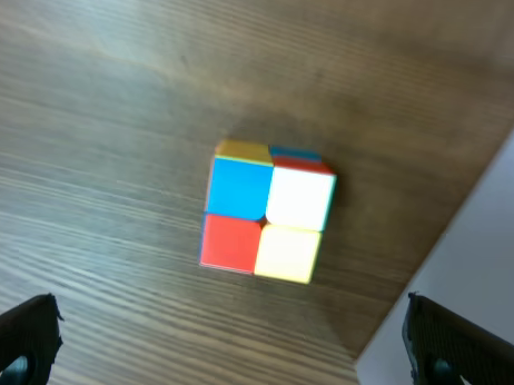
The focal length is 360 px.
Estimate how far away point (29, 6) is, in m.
0.184
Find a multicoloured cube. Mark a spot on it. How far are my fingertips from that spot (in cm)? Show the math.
Where the fingertips would meet: pixel (229, 313), depth ≈ 9.5 cm
Multicoloured cube: pixel (270, 185), depth ≈ 14.7 cm
Forward = object depth − fingertip depth = 14.7 − 9.5 = 5.2 cm
Right of the fingertips ≈ 1.6 cm
Down from the fingertips ≈ -3.4 cm
Total distance = √(forward² + right² + down²) = √(5.2² + 1.6² + (-3.4)²) = 6.4 cm
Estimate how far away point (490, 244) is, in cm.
19.6
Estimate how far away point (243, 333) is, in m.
0.225
